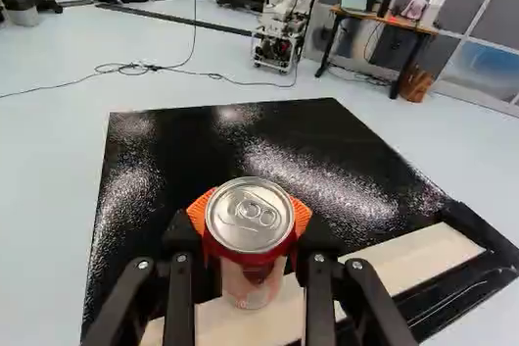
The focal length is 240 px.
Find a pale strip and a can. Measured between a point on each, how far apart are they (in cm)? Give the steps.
Pale strip: at (233, 335), depth ≈ 19.7 cm
Can: at (259, 211), depth ≈ 15.1 cm
Gap in the image plane ≈ 11.5 cm
Depth gap = 19.7 - 15.1 = 4.6 cm
Straight-line distance = √(gap in the image plane² + depth gap²) = √(11.5² + 4.6²) = 12.4 cm
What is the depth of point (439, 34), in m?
2.675
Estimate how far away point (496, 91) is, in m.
2.738
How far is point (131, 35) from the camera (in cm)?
316.6
